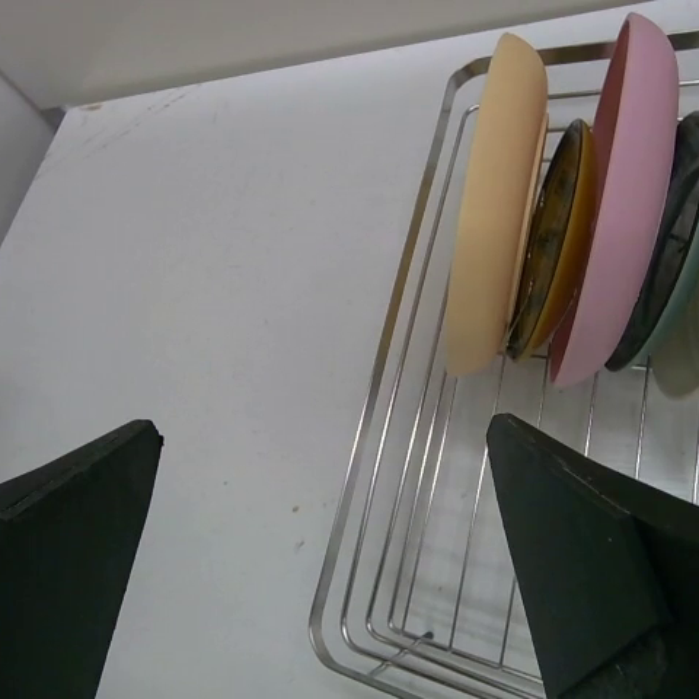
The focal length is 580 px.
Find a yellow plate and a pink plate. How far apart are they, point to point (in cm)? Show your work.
Yellow plate: at (506, 153), depth ≈ 26.0 cm
Pink plate: at (638, 105), depth ≈ 23.7 cm
Difference in the image plane ≈ 5.1 cm
Depth difference = 26.0 − 23.7 = 2.3 cm
Distance = √(difference in the image plane² + depth difference²) = √(5.1² + 2.3²) = 5.6 cm
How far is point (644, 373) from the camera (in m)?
0.379
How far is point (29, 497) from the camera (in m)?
0.093
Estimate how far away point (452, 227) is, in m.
0.490
